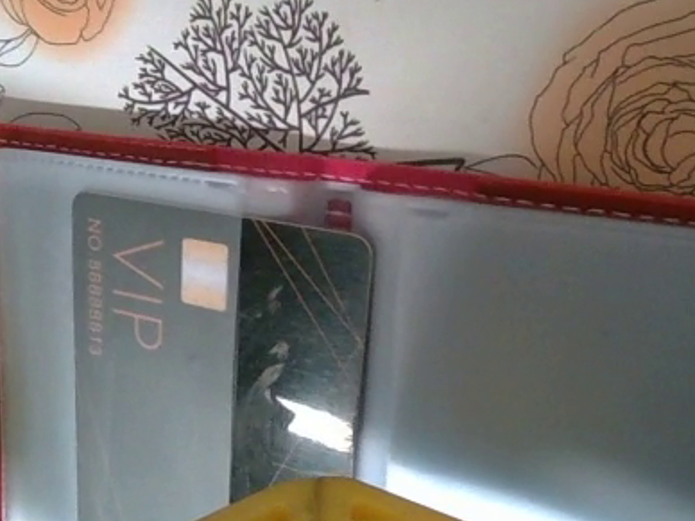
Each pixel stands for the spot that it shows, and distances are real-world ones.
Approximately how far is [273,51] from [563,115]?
4.5cm

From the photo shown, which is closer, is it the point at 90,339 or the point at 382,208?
the point at 382,208

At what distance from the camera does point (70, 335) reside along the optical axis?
0.131 meters

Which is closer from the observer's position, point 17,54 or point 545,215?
point 545,215

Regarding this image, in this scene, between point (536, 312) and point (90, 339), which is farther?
point (90, 339)

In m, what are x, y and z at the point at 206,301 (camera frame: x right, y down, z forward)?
(-0.024, 0.007, 0.116)

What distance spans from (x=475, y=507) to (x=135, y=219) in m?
0.073

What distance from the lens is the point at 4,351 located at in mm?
140

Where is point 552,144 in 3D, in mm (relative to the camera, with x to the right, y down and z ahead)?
(28, -16, 97)

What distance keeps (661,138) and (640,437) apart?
0.040 m

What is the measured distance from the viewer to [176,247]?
11.7 cm

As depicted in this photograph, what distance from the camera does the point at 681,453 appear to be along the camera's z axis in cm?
9.6

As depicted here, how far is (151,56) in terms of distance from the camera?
118 mm

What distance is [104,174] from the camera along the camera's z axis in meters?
0.120

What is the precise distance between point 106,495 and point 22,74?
83 millimetres

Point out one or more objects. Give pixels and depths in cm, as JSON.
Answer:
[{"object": "card holder", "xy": [626, 201], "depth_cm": 9.2}, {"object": "black credit card", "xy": [305, 335], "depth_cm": 11.1}]

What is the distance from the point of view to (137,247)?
0.120 metres

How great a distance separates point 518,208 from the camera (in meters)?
0.096
